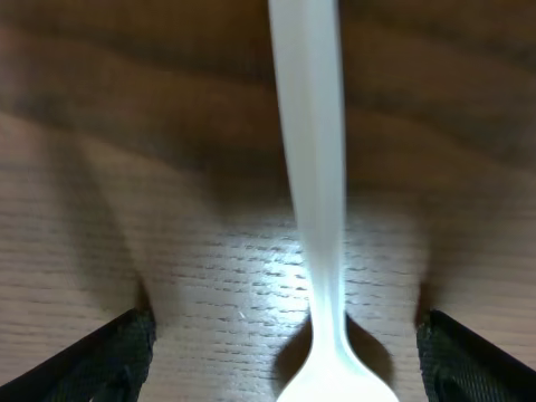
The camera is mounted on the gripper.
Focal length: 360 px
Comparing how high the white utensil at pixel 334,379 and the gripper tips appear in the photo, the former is lower.
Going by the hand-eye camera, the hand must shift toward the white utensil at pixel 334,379 down.
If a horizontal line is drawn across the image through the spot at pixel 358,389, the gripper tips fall above it.
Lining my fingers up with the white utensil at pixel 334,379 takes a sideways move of 0.016 m right.
